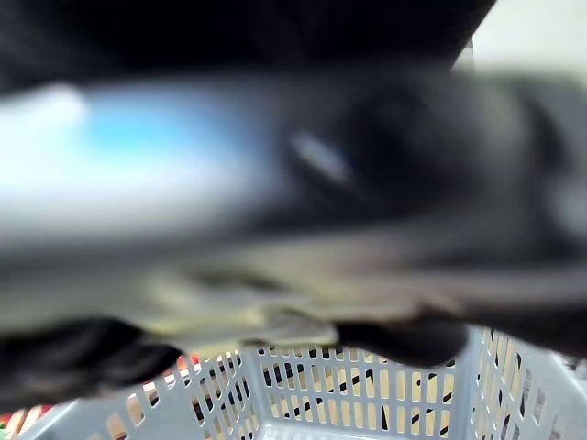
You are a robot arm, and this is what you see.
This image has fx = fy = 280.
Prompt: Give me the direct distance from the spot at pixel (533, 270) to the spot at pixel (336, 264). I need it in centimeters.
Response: 4.4

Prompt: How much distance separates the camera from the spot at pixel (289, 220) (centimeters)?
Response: 6.5

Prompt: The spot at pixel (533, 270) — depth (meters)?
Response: 0.062

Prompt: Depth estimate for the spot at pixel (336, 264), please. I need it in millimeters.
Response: 69

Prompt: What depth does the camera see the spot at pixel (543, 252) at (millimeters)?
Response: 61

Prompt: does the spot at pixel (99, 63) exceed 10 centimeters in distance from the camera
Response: no

